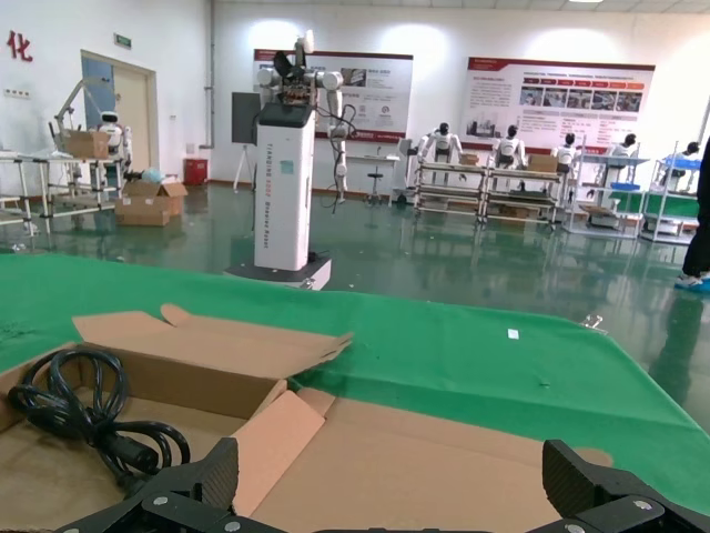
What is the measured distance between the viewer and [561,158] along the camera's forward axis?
571.2 centimetres

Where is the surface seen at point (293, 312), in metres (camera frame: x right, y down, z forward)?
(-0.108, 0.073, 0.732)

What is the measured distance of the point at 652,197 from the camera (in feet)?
16.44

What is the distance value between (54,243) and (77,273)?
12.444 ft

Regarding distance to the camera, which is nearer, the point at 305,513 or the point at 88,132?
the point at 305,513

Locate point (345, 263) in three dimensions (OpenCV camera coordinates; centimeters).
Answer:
(-10.3, -4.6, 380.4)

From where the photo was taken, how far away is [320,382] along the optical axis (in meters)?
0.52

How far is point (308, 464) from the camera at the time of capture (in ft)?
1.19

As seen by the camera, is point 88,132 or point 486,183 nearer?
point 88,132

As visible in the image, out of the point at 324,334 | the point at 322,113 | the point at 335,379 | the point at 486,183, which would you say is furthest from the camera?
the point at 486,183

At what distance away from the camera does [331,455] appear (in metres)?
0.38

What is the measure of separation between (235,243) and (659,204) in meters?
4.77

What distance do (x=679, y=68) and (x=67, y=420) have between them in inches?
303.78

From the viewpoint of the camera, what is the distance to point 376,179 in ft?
21.90

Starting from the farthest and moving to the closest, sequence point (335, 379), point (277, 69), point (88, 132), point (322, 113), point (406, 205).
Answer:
1. point (406, 205)
2. point (88, 132)
3. point (322, 113)
4. point (277, 69)
5. point (335, 379)

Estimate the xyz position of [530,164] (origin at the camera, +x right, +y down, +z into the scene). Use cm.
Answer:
(233.5, -140.2, 583.1)

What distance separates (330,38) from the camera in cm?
654.8

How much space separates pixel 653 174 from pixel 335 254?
4.26 meters

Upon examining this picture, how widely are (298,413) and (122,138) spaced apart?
18.865ft

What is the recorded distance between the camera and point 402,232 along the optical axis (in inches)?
198.91

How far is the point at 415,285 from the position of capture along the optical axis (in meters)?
3.37

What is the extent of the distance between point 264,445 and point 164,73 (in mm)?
7079

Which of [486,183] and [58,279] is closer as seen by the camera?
[58,279]
